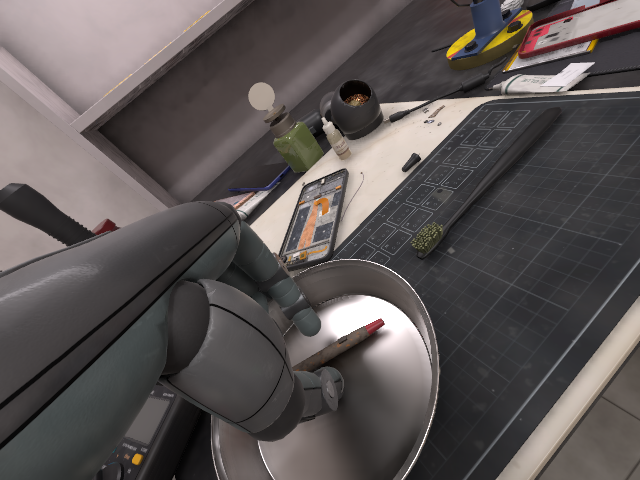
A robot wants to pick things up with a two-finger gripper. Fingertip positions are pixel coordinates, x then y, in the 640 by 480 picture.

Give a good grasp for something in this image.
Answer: [[398, 159], [427, 169]]

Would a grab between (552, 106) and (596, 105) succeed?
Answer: No

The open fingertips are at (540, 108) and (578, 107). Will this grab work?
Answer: No

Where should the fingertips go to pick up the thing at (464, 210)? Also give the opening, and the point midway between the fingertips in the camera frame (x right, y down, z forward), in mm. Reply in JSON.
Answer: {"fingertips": [[472, 179], [505, 189]], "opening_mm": 31, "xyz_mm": [137, -46, 240]}

